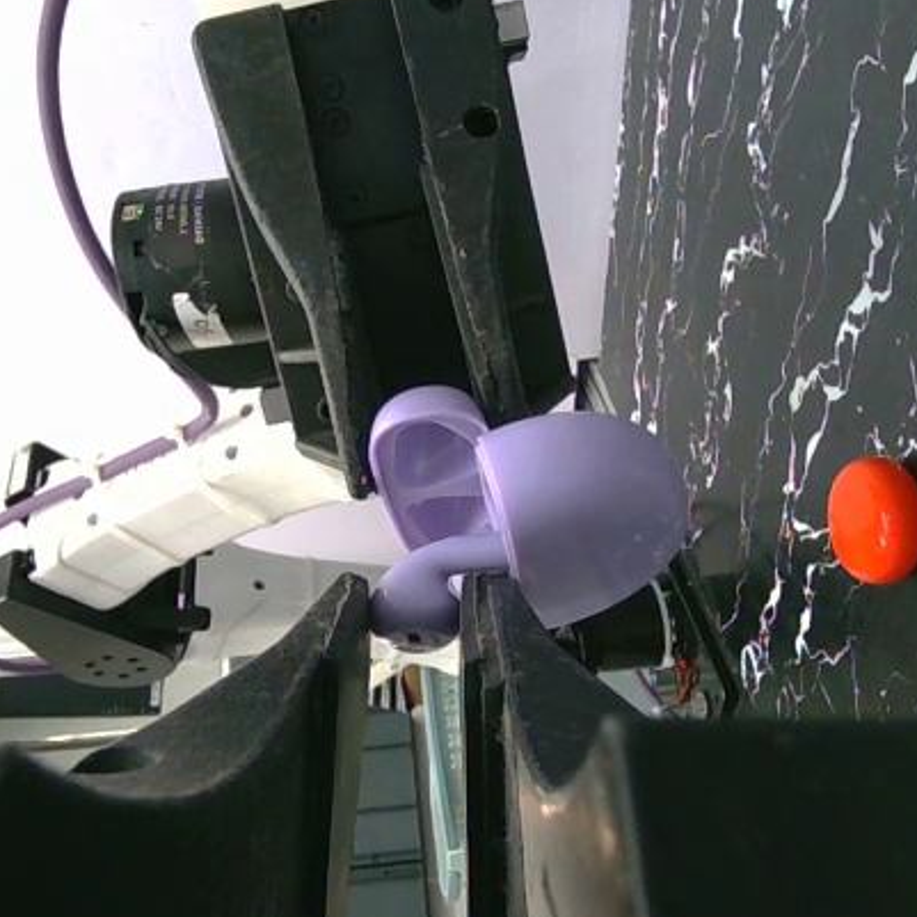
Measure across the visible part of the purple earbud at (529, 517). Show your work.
Actual span ≈ 5.1 cm
Endpoints: (392, 519), (687, 515)
Apparent span = sqrt((687 - 392)^2 + (519 - 515)^2) = 295 px
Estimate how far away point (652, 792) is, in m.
0.033
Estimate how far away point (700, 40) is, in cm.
52.0
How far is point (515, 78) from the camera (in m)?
0.696
